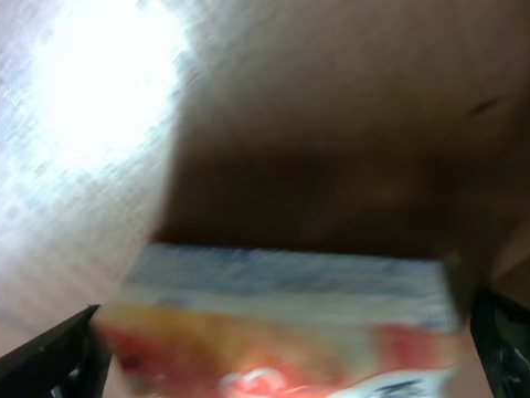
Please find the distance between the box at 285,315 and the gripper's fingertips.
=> 0.8 inches
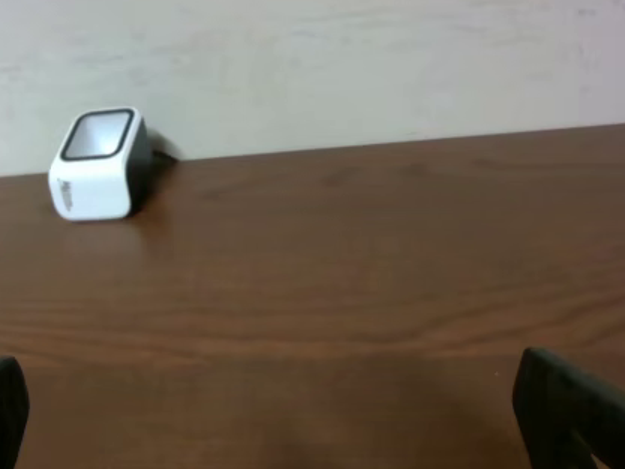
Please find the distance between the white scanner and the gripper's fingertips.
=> 17.2 inches
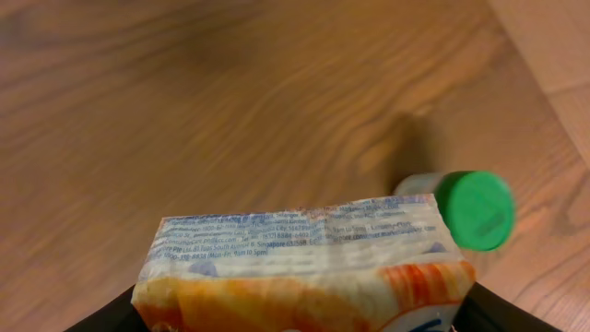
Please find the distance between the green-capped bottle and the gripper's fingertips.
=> 8.5 inches
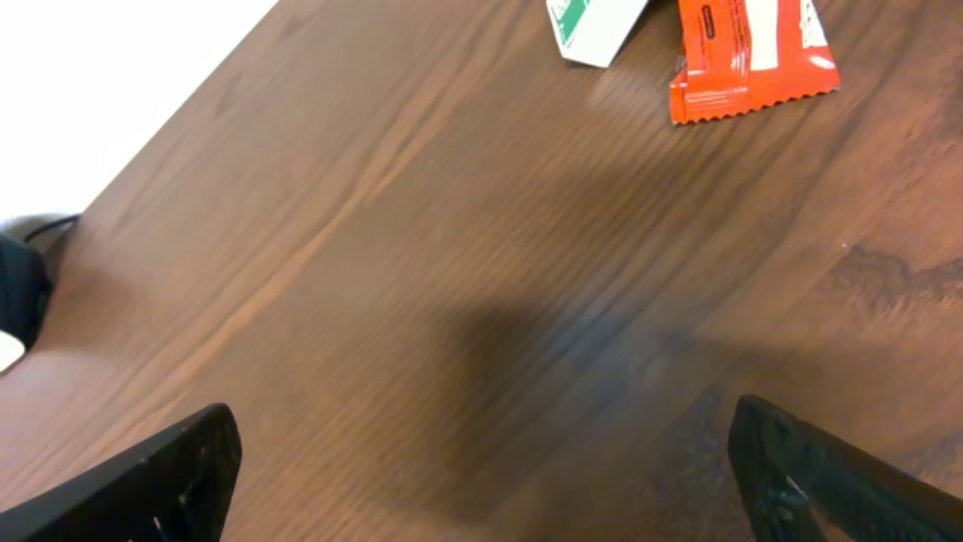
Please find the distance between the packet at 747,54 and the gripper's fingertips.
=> 6.2 inches
